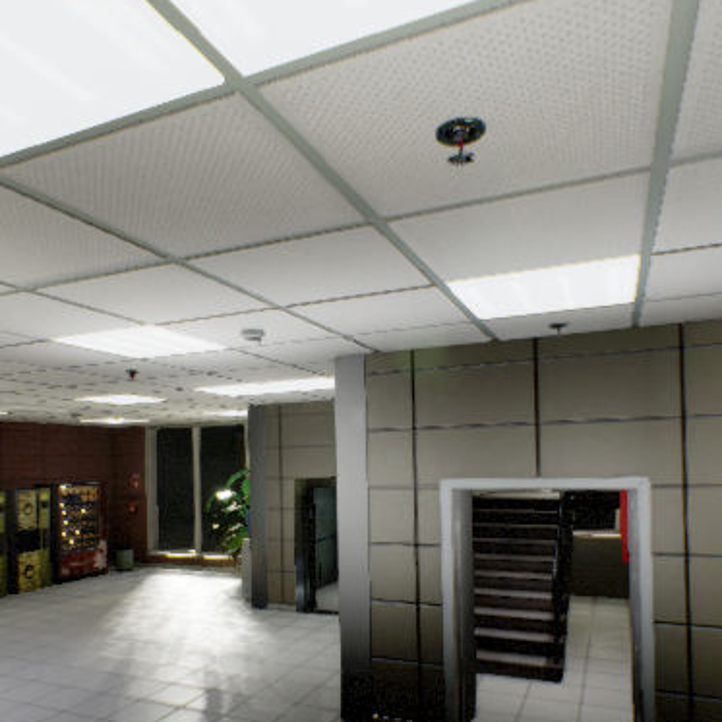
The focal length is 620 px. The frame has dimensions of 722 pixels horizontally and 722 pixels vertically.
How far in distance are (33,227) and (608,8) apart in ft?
6.92

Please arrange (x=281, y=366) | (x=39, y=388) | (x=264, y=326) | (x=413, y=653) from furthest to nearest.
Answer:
(x=39, y=388) → (x=281, y=366) → (x=413, y=653) → (x=264, y=326)

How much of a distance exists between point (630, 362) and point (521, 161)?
10.1 feet

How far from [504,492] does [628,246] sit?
326 inches

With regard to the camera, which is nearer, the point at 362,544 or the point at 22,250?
the point at 22,250

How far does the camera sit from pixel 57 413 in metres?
10.4

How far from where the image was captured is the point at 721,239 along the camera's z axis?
2.99m

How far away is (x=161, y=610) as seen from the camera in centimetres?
931

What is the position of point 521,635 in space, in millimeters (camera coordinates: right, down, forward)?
(1790, 3093, 6640)

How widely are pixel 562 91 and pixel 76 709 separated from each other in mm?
6295

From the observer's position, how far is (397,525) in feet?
17.2

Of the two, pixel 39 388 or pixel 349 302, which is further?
pixel 39 388

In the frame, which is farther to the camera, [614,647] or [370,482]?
[614,647]

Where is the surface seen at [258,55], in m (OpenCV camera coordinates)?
(-0.25, -0.70, 1.58)

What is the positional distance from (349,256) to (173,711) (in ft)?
15.6

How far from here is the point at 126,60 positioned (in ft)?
5.16

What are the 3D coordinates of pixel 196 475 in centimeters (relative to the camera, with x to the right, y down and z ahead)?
(-373, 263, 1353)

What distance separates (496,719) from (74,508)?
9989mm

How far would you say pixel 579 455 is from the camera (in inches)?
189

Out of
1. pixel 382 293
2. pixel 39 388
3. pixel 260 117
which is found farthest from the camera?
pixel 39 388

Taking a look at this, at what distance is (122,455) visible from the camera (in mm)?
14228

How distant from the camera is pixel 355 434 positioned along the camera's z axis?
5.47 m

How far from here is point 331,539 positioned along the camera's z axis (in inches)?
458
